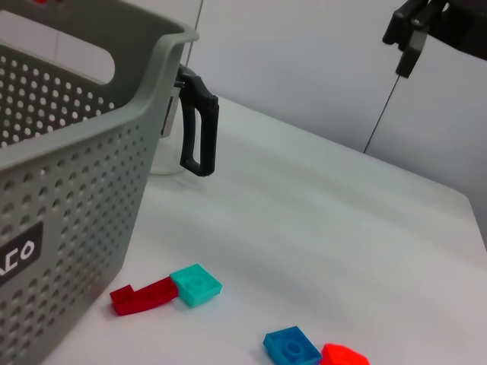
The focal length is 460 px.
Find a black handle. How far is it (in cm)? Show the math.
Pixel: (195, 96)
Opposite edges: (198, 76), (200, 176)
Apparent size = √((200 - 198)² + (176 - 76)²) = 100 px
Physical size ≈ 10.9 cm
Distance = focal length × physical size / apparent size = 460 × 10.9 / 100 = 50.1 cm
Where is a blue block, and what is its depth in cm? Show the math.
Pixel: (290, 347)
Opposite edges: (264, 345), (313, 345)
Apparent size = 313 - 264 = 49 px
Physical size ≈ 3.8 cm
Distance = focal length × physical size / apparent size = 460 × 3.8 / 49 = 35.7 cm
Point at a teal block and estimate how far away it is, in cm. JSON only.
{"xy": [198, 287], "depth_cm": 36.8}
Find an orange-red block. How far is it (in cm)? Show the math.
Pixel: (335, 353)
Opposite edges: (322, 354), (361, 354)
Apparent size = 361 - 322 = 39 px
Physical size ≈ 3.0 cm
Distance = focal length × physical size / apparent size = 460 × 3.0 / 39 = 35.4 cm
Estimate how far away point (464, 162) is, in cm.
84.4
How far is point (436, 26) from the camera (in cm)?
35.5
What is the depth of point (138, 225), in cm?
44.0
